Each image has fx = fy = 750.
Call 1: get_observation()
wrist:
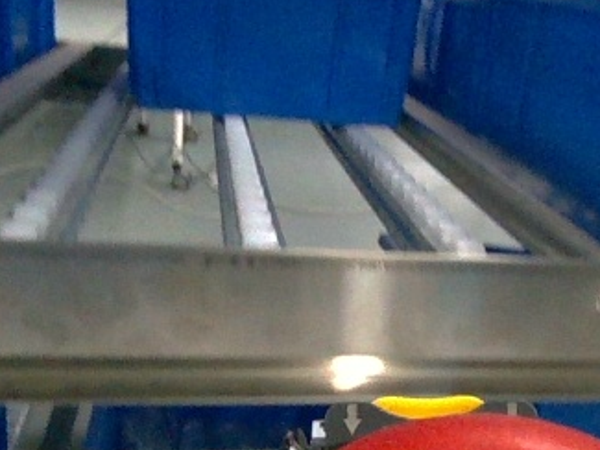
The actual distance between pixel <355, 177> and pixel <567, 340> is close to 38 centimeters.
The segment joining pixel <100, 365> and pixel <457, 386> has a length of 21 centimeters.
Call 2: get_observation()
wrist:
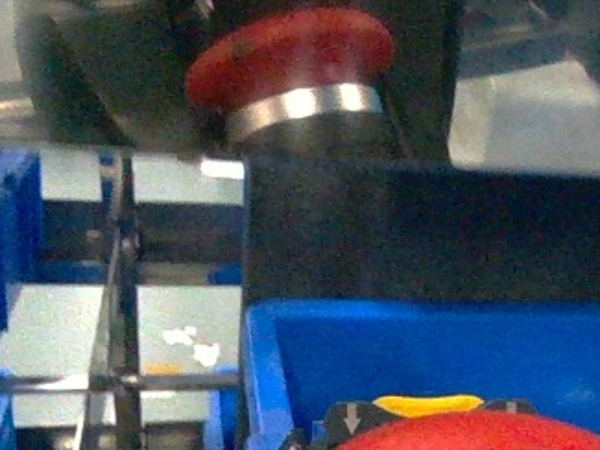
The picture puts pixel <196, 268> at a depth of 92 centimeters.
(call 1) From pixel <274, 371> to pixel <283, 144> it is 50 centimeters.
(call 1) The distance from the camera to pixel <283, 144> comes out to 89 centimeters.
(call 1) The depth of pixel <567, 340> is 45 centimeters.
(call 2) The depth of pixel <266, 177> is 40 centimeters.
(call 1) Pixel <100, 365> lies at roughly 42 centimeters from the camera.
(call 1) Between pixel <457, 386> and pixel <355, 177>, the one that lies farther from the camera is pixel <355, 177>.
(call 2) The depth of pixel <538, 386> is 45 centimeters.
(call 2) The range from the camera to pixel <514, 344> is 43 centimeters.
